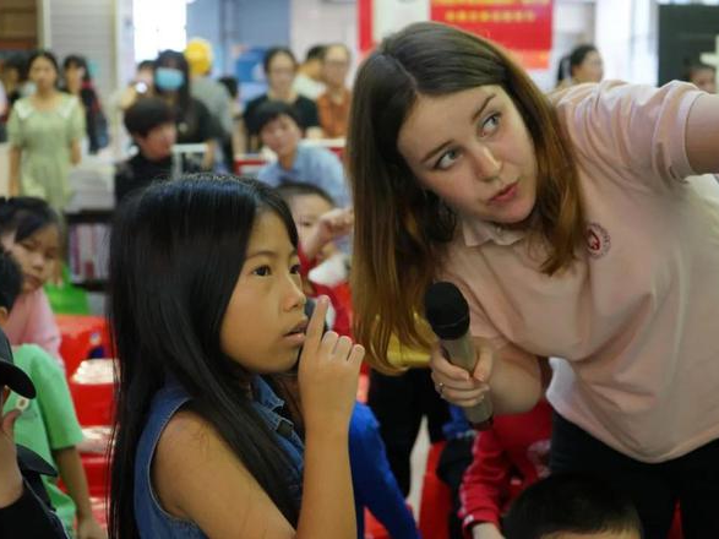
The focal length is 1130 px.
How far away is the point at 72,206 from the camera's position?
6976mm

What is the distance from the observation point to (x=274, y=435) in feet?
4.39

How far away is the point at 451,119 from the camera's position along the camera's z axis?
59.2 inches

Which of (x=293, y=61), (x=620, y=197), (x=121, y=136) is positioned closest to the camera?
(x=620, y=197)

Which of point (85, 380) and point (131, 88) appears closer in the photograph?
point (85, 380)

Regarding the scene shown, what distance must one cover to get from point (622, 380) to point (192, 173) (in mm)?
685

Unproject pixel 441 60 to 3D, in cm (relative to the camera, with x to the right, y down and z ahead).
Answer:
(11, -28, 153)

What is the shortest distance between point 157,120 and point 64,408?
121 inches

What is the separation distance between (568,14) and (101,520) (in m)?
12.6

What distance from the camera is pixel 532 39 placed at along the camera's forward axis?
207 inches

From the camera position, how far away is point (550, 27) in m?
5.26

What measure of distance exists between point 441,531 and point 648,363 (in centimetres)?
124

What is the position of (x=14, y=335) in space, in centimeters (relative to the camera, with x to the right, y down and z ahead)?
(-78, 15, 257)

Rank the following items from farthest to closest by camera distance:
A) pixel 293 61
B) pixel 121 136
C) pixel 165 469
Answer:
pixel 121 136 → pixel 293 61 → pixel 165 469

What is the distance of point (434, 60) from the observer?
153cm

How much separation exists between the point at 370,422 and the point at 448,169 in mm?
768

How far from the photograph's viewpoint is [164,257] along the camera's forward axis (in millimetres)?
1305

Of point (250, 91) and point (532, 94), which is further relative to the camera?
point (250, 91)

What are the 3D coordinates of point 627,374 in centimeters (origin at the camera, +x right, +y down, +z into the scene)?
(39, 15, 162)

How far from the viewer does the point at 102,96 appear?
12.0 meters

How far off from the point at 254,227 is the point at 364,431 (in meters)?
0.89

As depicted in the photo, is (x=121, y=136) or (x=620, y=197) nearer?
(x=620, y=197)

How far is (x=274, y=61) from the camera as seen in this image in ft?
21.3
